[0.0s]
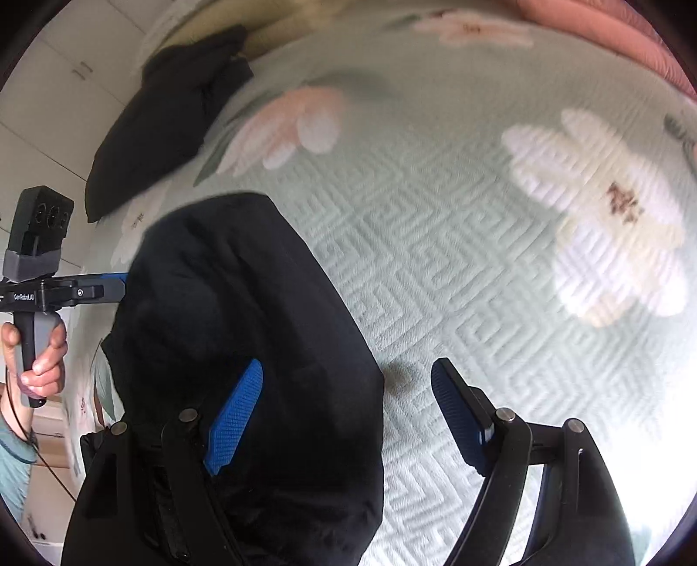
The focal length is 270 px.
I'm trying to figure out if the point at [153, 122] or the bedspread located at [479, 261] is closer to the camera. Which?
the bedspread located at [479, 261]

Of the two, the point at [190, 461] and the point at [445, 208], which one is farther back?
the point at [445, 208]

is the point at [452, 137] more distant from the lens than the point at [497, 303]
yes

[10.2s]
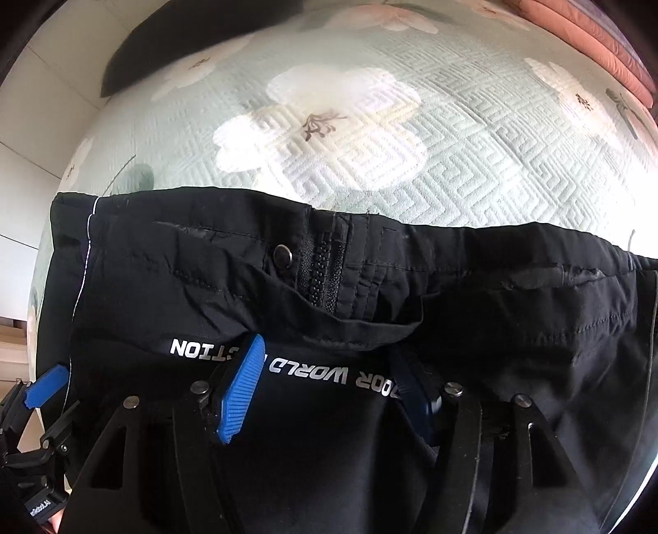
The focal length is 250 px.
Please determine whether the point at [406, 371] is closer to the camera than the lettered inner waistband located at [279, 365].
yes

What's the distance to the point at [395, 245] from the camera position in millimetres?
132 mm

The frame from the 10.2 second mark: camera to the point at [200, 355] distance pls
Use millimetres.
122 mm

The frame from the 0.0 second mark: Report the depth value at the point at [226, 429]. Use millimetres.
70 mm

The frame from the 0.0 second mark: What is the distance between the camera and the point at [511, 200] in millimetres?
148 mm

